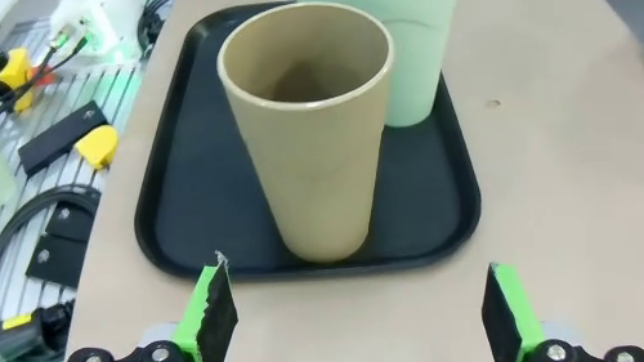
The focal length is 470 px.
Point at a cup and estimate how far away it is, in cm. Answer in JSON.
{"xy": [303, 67], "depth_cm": 28.0}
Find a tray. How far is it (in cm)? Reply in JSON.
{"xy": [202, 206], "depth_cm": 35.2}
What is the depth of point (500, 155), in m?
0.387
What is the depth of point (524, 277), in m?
0.309
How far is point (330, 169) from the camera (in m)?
0.234
